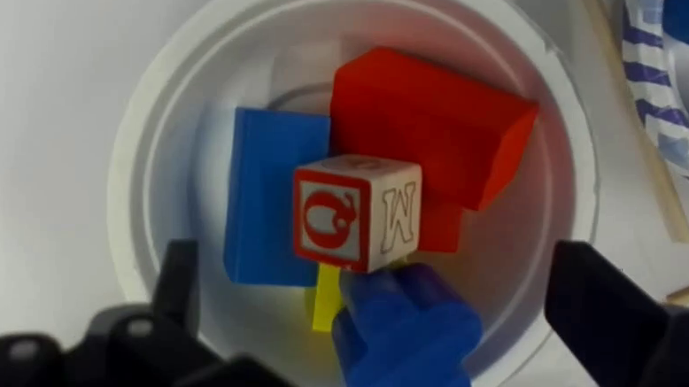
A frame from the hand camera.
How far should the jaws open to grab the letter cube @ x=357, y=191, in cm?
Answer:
4.2 centimeters
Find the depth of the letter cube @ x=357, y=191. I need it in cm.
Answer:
20.1 centimeters
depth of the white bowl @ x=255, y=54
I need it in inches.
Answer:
9.4 inches
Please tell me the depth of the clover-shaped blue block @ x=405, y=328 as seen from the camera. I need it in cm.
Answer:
19.1 centimeters
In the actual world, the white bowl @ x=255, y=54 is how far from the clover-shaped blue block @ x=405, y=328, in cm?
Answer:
11.2 centimeters
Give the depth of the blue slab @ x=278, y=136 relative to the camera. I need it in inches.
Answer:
9.0 inches
